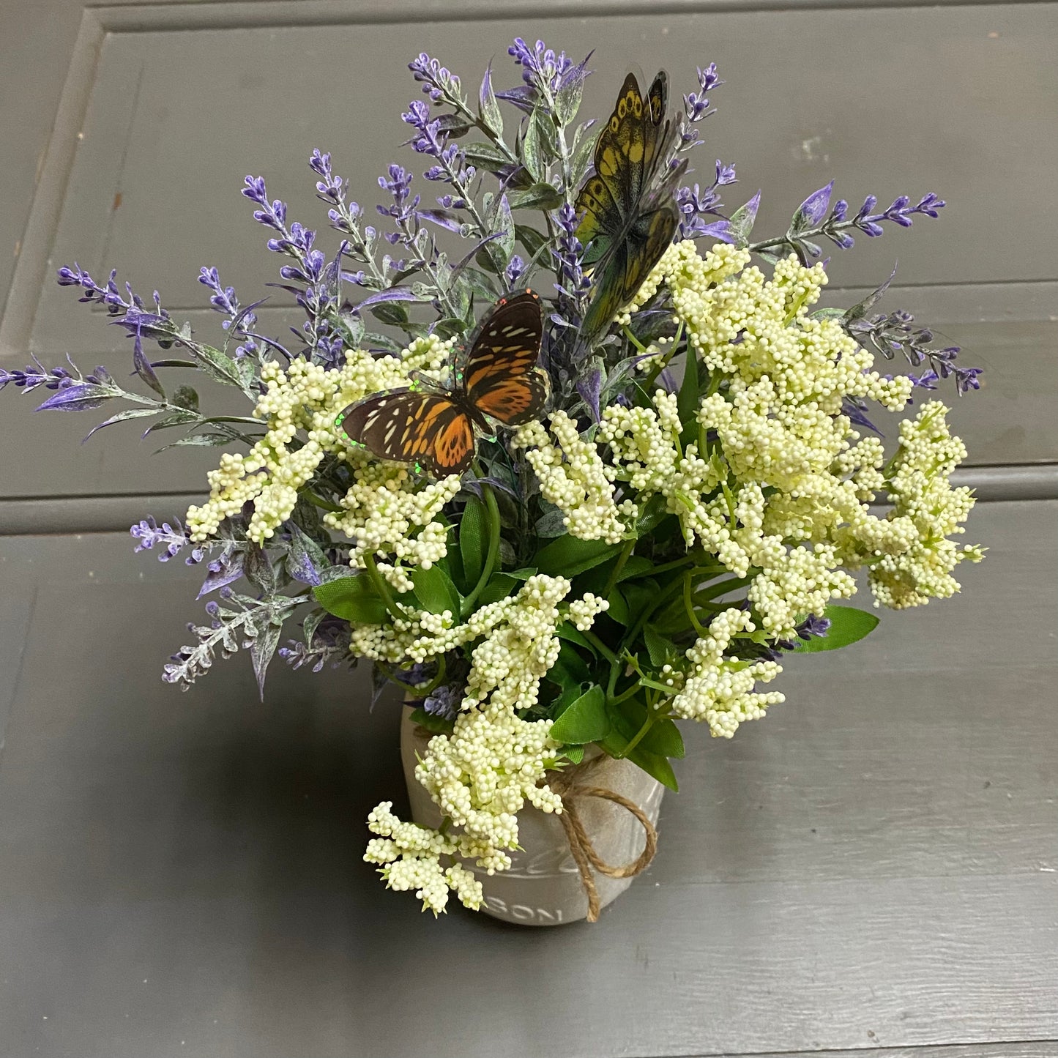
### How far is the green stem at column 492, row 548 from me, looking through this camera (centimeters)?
48.5 centimeters.

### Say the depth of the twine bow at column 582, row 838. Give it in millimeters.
553 millimeters.

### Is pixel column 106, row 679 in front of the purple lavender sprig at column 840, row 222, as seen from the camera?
No.

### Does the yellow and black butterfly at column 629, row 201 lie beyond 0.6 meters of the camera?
No.

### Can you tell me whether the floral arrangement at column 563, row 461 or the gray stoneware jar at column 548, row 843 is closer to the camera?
The floral arrangement.

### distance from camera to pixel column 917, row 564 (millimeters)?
483 millimeters.

